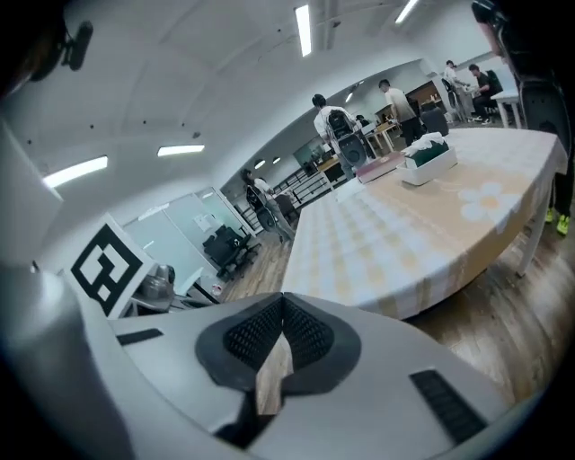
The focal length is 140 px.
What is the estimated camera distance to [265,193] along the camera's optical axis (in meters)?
2.35

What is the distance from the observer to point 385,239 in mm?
271

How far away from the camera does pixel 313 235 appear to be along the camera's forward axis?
52.7 centimetres

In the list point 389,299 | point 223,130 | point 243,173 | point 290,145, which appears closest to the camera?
point 389,299

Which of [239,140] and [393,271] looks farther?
[239,140]

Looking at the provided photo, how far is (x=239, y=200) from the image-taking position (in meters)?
4.58

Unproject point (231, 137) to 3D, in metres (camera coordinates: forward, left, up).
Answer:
(3.091, 1.463, 2.421)

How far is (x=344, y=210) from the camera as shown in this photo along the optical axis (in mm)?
533

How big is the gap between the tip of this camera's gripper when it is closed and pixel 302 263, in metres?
0.31

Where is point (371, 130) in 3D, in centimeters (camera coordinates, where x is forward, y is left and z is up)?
(301.6, -244.2, 277.3)

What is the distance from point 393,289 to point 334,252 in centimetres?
18.7

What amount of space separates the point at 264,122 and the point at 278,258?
317.9cm

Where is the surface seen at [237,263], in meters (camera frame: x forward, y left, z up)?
(2.835, 1.065, -0.796)

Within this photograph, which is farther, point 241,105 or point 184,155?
point 184,155

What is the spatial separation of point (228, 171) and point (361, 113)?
15.308 feet

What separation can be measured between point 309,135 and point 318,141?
0.34m

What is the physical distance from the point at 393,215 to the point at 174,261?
3123mm

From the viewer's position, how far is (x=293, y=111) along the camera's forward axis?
262.0 centimetres

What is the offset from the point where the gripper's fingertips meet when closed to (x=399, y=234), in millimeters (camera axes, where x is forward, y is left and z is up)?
(147, -262, 38)

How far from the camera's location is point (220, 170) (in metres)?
3.71

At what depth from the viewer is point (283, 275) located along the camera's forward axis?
173.5cm

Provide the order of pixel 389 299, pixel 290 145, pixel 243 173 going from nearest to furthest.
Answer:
pixel 389 299 → pixel 243 173 → pixel 290 145

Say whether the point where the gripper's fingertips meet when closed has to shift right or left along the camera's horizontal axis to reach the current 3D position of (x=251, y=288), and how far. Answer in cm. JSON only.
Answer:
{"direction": "left", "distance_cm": 53.5}

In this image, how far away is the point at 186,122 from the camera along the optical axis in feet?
6.61

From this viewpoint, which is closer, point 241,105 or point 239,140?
point 241,105

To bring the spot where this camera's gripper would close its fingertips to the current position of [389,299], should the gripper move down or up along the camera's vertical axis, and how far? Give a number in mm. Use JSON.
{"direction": "down", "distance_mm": 72}

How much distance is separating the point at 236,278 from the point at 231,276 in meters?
0.31
